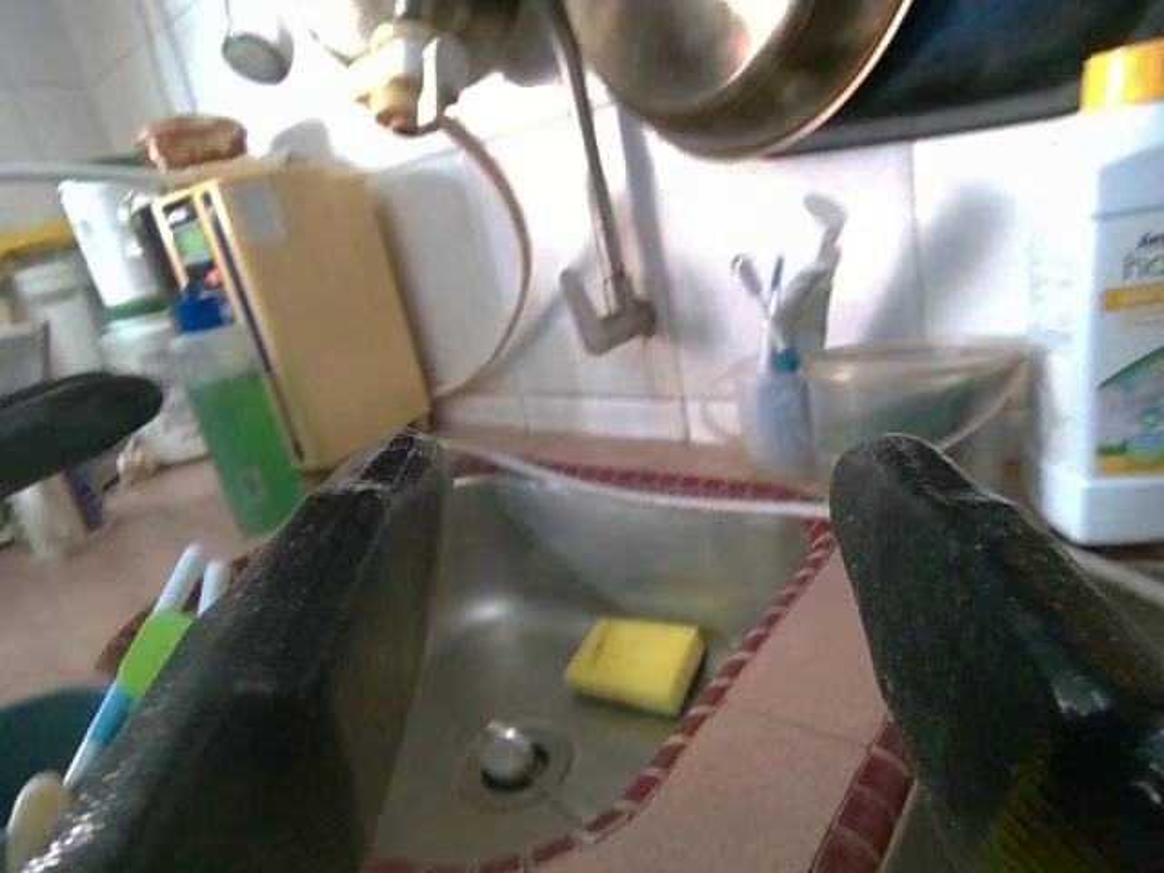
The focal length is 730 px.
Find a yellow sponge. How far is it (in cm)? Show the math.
Location: (632, 662)
Edges: (582, 645), (693, 674)
Size in pixels = √((693 − 582)² + (674 − 645)²) = 115 px
Real size ≈ 9.5 cm
Depth = focal length × real size / size in pixels = 730 × 9.5 / 115 = 60.3 cm
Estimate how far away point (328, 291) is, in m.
0.692
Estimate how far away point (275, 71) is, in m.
0.781
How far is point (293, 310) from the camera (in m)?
0.663
